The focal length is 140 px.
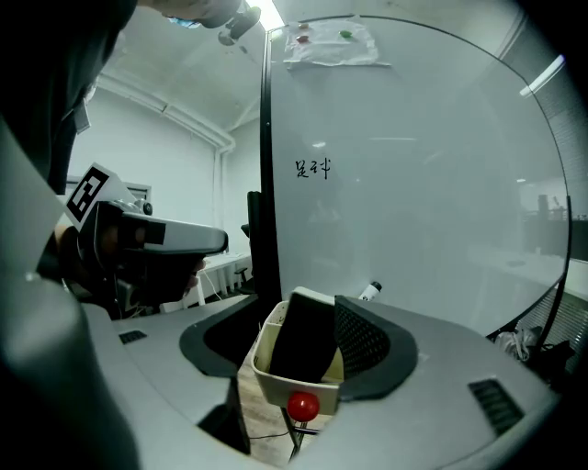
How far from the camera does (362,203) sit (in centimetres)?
16.5

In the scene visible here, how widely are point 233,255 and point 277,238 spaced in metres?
2.368

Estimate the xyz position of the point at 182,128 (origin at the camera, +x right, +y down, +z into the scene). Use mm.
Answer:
(-1917, -1789, 1633)

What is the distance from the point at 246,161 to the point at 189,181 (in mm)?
1106

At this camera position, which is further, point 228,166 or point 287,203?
point 228,166

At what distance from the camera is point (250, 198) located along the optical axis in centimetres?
19.3

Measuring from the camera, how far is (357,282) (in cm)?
17.2

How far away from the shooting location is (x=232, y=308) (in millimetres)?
67

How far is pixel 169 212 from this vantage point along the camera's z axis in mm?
1632

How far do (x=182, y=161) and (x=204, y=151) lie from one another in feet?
1.733

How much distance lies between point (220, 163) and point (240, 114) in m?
1.064

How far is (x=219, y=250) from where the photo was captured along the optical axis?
124 mm

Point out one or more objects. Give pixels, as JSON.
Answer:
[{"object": "box", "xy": [276, 381]}, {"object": "eraser", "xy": [303, 339]}]

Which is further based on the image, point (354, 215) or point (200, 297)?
point (200, 297)

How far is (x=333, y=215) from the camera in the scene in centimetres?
17.6

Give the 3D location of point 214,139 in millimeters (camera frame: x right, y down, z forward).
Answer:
(-1485, -1736, 2069)

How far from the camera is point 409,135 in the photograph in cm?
13.9

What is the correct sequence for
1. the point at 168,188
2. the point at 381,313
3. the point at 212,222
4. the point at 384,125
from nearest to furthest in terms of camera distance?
the point at 381,313 → the point at 384,125 → the point at 168,188 → the point at 212,222
